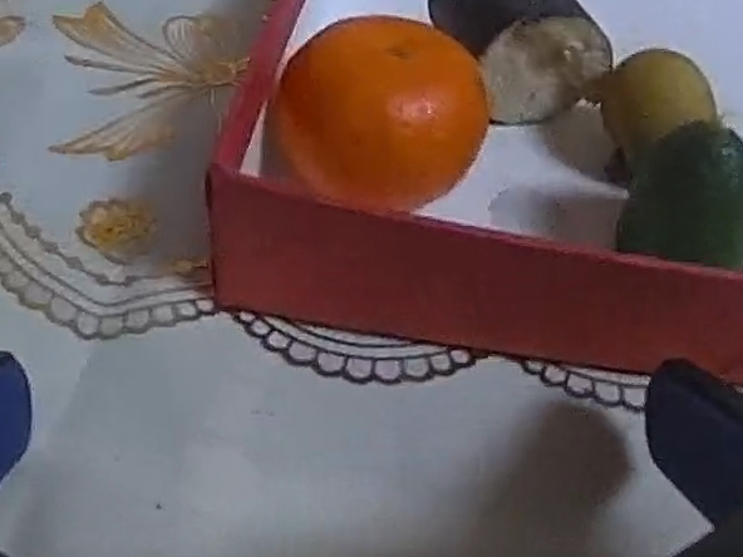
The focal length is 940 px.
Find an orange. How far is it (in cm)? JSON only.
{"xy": [378, 113], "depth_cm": 18.0}
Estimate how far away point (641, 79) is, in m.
0.200
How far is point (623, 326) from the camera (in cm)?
15.8
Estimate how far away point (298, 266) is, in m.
0.163
